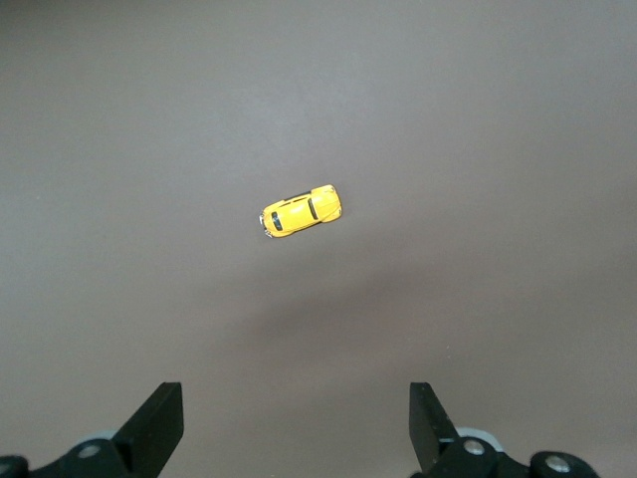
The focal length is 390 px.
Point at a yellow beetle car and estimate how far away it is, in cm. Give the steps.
Pixel: (301, 209)
Opposite edges: (263, 225), (339, 199)
Size in pixels = √((339 - 263)² + (225 - 199)²) = 80 px
Physical size ≈ 10.8 cm
Depth = focal length · physical size / size in pixels = 390 · 10.8 / 80 = 52.6 cm
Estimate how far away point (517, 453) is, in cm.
60.7
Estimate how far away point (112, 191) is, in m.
0.520
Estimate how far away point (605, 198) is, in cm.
54.0
